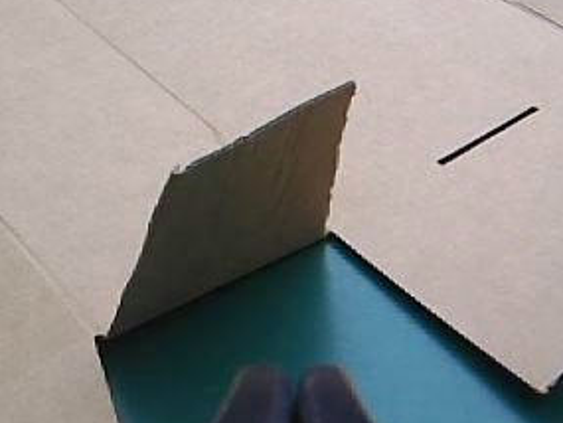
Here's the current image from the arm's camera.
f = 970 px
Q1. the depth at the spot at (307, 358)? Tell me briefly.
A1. Around 332 mm.

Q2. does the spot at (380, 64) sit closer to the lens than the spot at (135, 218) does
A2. No.

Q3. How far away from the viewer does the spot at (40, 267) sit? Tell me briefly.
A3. Estimated at 363 mm.

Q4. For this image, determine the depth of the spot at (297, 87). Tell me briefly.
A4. 444 mm from the camera.

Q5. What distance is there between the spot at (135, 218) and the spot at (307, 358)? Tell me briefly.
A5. It comes to 96 mm.

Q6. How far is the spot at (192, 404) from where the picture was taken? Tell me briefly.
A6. The camera is 318 mm from the spot at (192, 404).

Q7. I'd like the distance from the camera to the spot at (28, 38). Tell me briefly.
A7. That's 473 mm.

